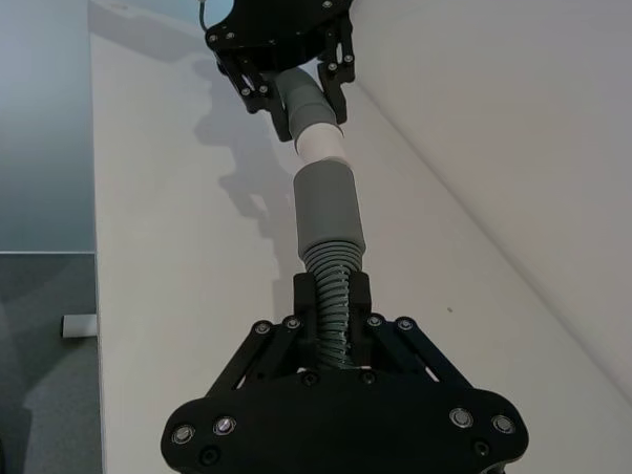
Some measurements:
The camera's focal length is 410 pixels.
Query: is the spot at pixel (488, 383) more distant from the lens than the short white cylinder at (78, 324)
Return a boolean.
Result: false
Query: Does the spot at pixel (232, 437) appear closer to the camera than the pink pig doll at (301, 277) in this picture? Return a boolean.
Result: This image doesn't seem to have a pink pig doll in it.
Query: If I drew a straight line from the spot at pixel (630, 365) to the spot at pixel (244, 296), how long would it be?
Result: Just about 16.1 inches.
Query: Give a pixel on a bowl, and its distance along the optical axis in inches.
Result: I can't answer that: there isn't a bowl in the photo.
